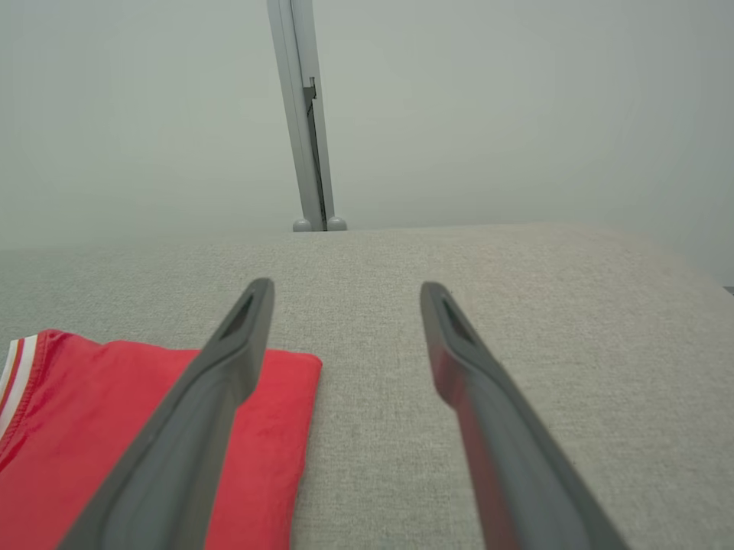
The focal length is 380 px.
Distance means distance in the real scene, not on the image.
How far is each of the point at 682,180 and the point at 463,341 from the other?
808 mm

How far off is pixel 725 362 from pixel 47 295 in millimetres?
585

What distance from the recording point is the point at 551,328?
0.290 meters

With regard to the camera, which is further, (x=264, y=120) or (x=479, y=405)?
(x=264, y=120)

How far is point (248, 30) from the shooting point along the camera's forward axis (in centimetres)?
56.1

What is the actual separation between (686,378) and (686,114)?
0.570 meters

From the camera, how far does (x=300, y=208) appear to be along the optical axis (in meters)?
0.727

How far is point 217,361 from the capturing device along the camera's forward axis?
0.076 meters

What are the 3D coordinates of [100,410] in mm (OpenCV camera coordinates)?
(-156, 79, 210)

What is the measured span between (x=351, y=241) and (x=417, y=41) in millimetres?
359

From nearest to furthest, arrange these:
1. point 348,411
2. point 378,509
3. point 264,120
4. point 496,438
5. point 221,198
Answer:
point 496,438 < point 378,509 < point 348,411 < point 264,120 < point 221,198

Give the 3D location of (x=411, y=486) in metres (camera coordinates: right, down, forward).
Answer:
(0.024, 0.113, 0.200)

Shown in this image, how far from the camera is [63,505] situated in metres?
0.173

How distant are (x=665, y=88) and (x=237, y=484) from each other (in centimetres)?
77.6

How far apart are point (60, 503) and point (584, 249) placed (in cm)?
45.5

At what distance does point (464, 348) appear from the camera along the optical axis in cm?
8.3

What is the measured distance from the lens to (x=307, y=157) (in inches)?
26.58

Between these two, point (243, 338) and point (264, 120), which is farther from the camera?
point (264, 120)

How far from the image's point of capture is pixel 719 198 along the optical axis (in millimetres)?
676

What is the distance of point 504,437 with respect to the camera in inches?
2.58

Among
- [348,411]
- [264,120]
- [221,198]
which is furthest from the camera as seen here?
[221,198]

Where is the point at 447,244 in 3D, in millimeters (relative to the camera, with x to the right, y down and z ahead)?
(87, -34, 408)

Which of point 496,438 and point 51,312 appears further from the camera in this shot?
point 51,312
